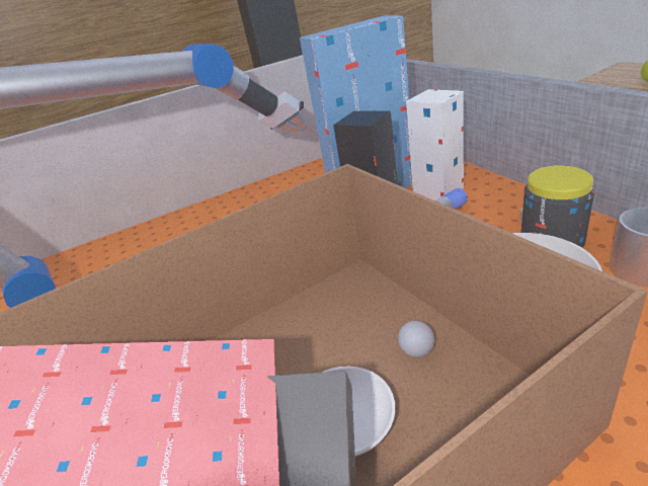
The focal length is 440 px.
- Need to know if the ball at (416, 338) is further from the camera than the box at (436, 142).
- no
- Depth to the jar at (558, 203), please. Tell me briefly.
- Depth: 59.5 centimeters.
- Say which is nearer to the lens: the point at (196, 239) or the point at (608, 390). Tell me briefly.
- Should be the point at (608, 390).
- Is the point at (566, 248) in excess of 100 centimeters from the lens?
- no
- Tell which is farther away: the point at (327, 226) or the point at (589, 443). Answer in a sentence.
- The point at (327, 226) is further away.
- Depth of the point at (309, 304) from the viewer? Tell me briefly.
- Roughly 64.6 centimeters from the viewpoint.
